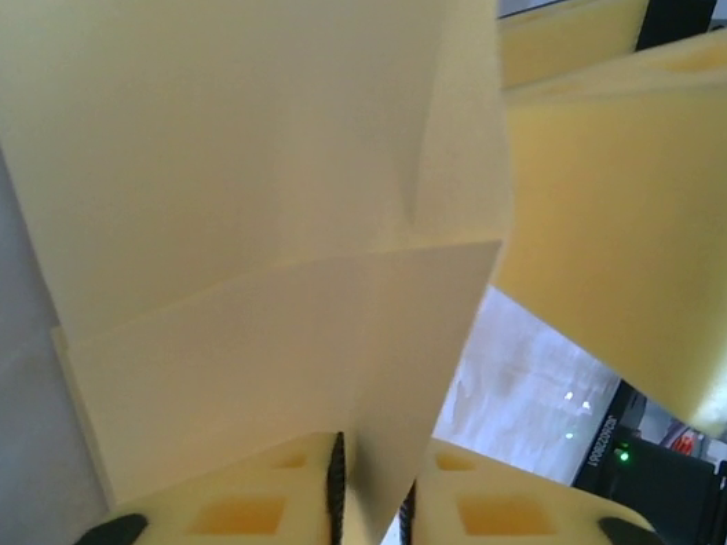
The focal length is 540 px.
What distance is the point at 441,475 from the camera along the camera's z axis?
7.4 centimetres

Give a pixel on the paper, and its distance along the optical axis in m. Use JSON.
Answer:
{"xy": [254, 176], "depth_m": 0.090}

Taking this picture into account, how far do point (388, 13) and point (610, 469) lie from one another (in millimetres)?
345

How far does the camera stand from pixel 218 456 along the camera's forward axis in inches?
3.90

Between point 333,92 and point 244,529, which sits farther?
point 333,92

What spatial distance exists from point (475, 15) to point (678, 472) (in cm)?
34.5

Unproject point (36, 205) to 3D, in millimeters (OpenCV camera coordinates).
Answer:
(-42, -8, 69)

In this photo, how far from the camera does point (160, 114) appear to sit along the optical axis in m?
0.077

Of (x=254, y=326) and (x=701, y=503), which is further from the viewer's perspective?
(x=701, y=503)

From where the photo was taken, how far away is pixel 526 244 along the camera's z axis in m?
0.058

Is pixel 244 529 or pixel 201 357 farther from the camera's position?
pixel 201 357

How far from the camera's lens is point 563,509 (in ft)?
0.215

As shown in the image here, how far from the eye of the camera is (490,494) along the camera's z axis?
0.071 m

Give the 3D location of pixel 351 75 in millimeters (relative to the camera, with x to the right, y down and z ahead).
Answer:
(-2, -35, 95)

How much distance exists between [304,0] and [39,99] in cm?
4.4

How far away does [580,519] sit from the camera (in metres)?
0.063

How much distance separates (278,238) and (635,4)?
0.277 feet

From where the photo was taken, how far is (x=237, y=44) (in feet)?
0.271
